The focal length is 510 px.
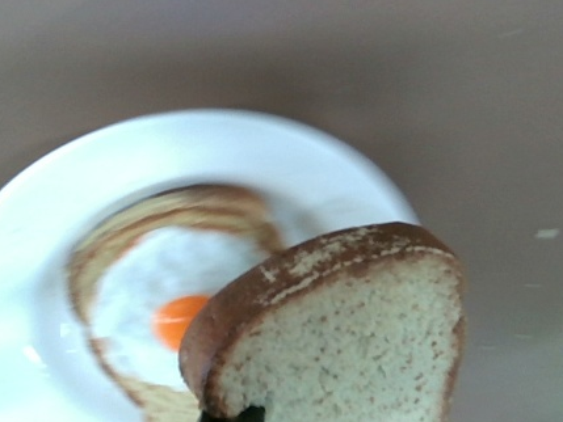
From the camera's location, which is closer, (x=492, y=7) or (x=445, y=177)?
(x=492, y=7)

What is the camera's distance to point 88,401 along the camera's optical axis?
10.37 inches

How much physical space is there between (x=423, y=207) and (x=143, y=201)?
0.476 feet

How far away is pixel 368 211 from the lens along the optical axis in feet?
0.751

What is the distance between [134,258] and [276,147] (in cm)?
7.9

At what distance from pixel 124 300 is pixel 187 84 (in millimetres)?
100

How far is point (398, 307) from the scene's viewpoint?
0.160m

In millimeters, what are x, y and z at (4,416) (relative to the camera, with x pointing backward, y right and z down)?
(-239, -137, 102)

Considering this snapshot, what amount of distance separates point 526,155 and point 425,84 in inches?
2.96

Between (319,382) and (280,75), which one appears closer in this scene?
(319,382)

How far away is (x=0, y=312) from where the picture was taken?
0.221m

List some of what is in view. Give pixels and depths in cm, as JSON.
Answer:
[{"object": "round white plate", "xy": [3, 329], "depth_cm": 22.5}, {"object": "light-brown speckled bread slice", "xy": [351, 355], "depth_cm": 15.7}]

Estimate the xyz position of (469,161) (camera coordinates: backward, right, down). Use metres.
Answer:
(-0.268, 0.097, -0.025)

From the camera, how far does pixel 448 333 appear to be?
177 mm

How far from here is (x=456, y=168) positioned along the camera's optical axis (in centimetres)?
26.7

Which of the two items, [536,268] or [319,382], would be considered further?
[536,268]

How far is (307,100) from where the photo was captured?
0.234 meters

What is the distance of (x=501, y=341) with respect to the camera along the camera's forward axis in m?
0.333
